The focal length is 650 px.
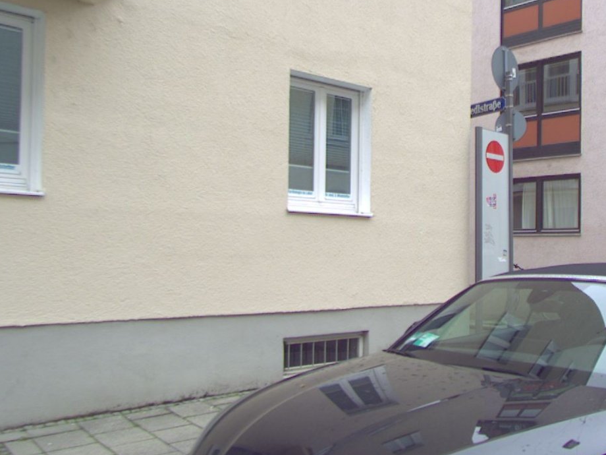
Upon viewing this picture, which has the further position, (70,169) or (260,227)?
(260,227)

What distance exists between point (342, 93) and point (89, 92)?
277 cm

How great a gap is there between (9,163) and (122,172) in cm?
82

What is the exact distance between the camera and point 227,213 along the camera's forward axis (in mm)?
6078

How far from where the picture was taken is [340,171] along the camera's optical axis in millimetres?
7115

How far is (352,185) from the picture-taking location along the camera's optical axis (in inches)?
282

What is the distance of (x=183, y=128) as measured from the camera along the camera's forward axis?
19.2 ft

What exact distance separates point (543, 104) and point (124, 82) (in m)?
15.6

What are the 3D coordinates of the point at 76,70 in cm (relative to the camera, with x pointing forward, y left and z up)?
(533, 177, 119)

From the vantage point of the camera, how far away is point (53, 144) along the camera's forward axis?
522 centimetres

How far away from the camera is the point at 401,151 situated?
24.2 feet

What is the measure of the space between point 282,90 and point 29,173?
7.93 ft

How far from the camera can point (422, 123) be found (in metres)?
7.58

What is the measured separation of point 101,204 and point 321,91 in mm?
2687

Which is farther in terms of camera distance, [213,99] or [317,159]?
[317,159]

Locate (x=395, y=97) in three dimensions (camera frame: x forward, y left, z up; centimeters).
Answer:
(732, -105, 140)

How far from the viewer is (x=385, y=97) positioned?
724 centimetres

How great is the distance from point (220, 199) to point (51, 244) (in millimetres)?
1493

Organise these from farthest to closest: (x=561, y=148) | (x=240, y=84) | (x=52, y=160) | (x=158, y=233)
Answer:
(x=561, y=148), (x=240, y=84), (x=158, y=233), (x=52, y=160)

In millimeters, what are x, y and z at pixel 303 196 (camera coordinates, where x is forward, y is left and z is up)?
(6819, -9, 305)

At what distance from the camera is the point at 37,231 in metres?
5.15

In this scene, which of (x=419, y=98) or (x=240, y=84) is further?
(x=419, y=98)

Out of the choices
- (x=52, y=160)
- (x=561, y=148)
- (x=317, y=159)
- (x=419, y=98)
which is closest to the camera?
(x=52, y=160)
